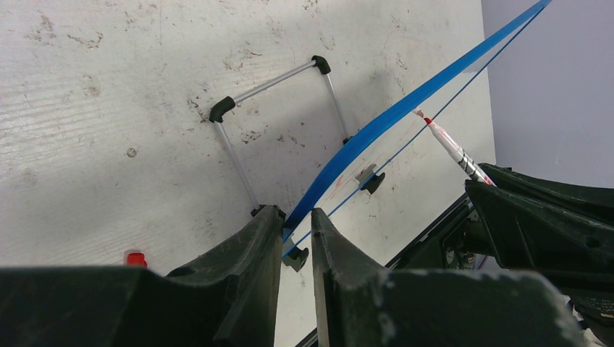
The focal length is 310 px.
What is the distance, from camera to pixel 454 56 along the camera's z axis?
57.5 centimetres

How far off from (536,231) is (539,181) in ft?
0.124

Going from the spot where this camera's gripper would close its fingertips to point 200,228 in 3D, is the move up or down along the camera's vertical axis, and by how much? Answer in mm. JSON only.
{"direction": "down", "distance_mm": 25}

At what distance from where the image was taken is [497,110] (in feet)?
2.517

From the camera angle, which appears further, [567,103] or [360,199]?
[567,103]

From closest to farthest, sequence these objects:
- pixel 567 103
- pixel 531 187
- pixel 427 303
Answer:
1. pixel 427 303
2. pixel 531 187
3. pixel 567 103

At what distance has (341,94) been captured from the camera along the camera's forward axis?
0.371 meters

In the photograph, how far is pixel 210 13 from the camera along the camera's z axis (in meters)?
0.260

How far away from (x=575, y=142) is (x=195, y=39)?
31.61 inches

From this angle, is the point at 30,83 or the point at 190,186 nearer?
the point at 30,83

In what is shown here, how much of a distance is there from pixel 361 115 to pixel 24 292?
1.279ft

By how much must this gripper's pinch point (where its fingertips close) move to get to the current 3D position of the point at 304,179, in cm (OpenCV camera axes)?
(0.4, -1.5, 18.6)

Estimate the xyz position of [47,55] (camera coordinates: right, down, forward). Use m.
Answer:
(-0.159, -0.075, 0.190)

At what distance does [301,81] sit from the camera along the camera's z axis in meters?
0.329

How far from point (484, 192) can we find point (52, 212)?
0.294 metres

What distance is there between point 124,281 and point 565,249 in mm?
277

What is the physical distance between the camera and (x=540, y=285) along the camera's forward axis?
33 mm

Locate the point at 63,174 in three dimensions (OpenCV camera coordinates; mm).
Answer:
(-154, -2, 197)

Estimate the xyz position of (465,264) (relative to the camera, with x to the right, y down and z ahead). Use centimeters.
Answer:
(30.5, 16.5, 59.1)

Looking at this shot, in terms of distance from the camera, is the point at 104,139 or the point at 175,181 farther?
the point at 175,181

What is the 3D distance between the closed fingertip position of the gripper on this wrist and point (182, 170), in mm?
137

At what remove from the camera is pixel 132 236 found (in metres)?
0.225

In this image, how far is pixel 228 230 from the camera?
27.7cm

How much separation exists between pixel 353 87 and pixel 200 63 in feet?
0.643

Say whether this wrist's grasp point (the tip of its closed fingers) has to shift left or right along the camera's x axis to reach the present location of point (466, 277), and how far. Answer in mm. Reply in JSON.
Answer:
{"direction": "right", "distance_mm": 22}

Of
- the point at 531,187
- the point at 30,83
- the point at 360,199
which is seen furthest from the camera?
the point at 360,199

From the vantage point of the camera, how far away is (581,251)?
0.691 feet
